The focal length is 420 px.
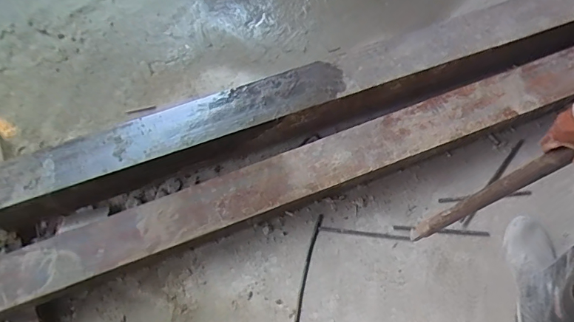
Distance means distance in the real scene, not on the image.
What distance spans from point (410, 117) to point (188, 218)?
0.557m

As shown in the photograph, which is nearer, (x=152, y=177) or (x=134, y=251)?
(x=134, y=251)

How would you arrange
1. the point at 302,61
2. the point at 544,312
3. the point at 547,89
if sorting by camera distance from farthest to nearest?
the point at 302,61 → the point at 547,89 → the point at 544,312

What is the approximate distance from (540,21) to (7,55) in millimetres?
1409

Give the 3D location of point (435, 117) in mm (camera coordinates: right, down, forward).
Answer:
(349, -103, 980)

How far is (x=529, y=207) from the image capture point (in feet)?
3.167

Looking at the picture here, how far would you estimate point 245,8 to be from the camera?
1243mm

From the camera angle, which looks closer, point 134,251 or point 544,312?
point 544,312

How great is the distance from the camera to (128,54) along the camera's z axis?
1200 millimetres

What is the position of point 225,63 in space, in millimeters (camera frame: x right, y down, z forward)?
(-165, -264, 1166)

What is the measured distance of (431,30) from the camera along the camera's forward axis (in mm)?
1029

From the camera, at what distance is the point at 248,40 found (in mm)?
1214

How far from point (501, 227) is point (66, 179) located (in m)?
0.978

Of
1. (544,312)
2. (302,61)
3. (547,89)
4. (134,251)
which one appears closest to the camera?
(544,312)

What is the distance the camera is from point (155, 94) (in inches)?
44.89

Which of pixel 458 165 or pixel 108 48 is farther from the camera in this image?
pixel 108 48

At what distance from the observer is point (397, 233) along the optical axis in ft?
3.149

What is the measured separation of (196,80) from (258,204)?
1.430 feet

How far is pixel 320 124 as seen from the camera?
1.027 m

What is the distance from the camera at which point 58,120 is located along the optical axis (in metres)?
1.128

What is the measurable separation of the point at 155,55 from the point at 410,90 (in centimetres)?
69.8

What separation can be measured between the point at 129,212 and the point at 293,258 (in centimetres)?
37.0

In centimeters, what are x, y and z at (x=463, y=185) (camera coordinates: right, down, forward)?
(42.5, 5.8, 99.5)
